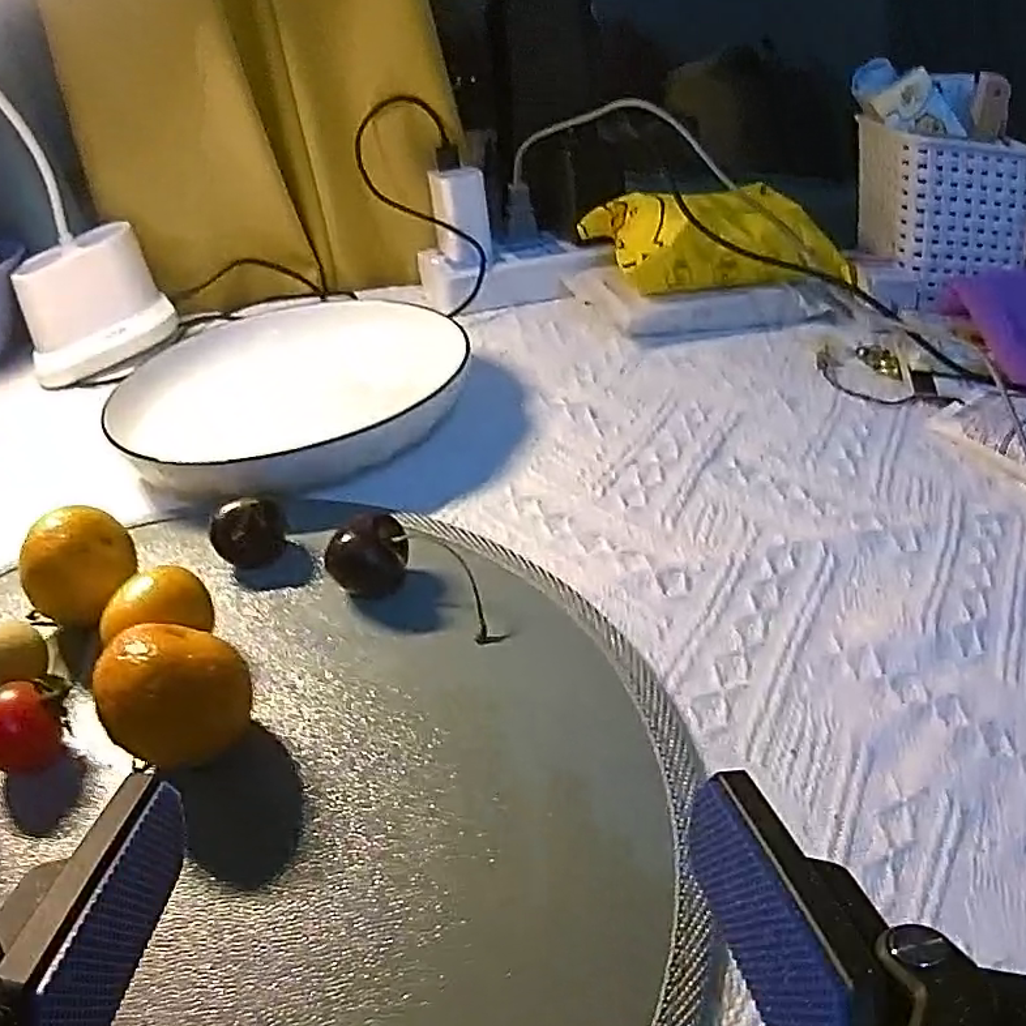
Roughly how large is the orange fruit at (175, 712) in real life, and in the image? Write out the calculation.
Actual size ~ 3.8 cm
Edge pixels: (161, 623), (185, 766)
Size in pixels = sqrt((185 - 161)**2 + (766 - 623)**2) = 145 px
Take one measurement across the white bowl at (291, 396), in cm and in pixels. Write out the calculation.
Actual size ~ 17.2 cm
Edge pixels: (125, 452), (468, 338)
Size in pixels = sqrt((468 - 125)**2 + (452 - 338)**2) = 361 px
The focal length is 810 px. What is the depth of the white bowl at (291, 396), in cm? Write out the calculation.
Distance from the camera = focal length * actual size / size in pixels = 810 * 17.2 / 361 = 38.6 cm
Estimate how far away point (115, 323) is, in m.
0.503
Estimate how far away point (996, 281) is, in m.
0.356
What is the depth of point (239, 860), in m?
0.190
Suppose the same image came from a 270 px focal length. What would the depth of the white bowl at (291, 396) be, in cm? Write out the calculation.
Distance from the camera = focal length * actual size / size in pixels = 270 * 17.2 / 361 = 12.9 cm
